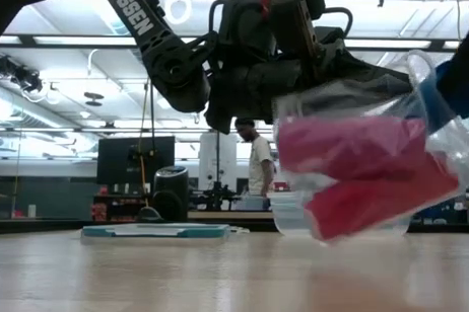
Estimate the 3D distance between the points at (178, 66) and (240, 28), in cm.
8.0
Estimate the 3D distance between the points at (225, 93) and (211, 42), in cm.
5.4
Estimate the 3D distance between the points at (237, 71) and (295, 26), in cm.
11.2
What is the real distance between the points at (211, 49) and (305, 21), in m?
0.114
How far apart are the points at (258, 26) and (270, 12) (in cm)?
11.4
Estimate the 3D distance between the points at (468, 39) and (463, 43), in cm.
0.4
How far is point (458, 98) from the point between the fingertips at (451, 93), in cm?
2.0
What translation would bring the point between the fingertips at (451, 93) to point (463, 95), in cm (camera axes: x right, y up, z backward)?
1.7, 0.1, -1.2
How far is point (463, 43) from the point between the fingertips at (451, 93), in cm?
4.3
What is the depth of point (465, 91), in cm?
28.3
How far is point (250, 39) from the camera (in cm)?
35.5
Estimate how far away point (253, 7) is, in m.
0.359
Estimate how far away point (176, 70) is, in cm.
34.2
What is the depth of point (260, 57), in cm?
37.3
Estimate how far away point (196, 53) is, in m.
0.344
